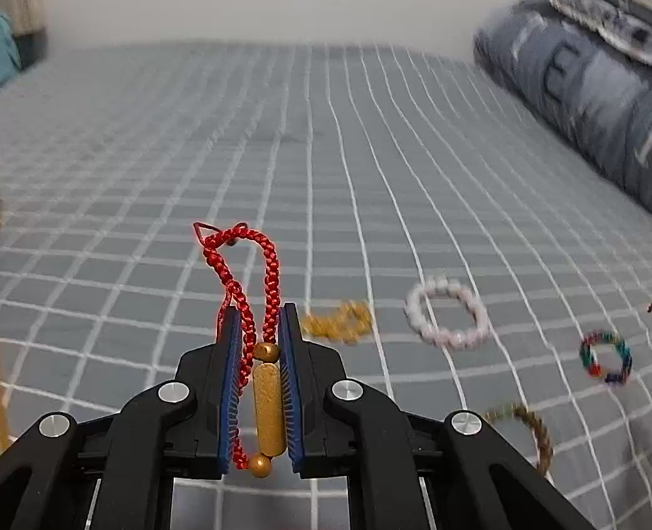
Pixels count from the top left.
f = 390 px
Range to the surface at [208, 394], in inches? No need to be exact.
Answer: 3 in or so.
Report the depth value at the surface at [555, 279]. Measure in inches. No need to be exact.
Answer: The surface at [555, 279] sits about 14 in away.
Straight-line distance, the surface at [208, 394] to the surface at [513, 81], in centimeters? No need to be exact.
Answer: Estimated: 113 cm.
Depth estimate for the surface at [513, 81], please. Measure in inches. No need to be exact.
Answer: Estimated at 35 in.
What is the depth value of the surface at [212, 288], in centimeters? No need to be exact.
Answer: 29 cm.
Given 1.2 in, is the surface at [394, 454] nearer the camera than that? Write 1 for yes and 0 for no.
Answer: 0
